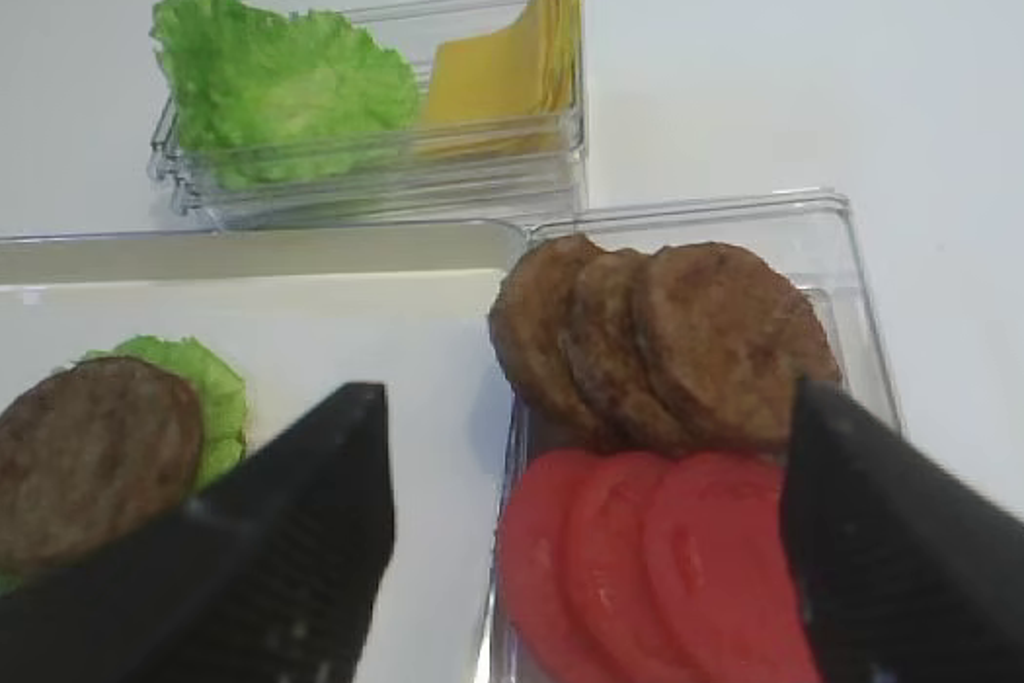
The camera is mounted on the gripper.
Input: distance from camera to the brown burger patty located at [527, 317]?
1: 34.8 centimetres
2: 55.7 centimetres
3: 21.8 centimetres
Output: 1
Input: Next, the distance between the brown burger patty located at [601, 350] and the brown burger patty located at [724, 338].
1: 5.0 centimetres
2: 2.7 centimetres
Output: 1
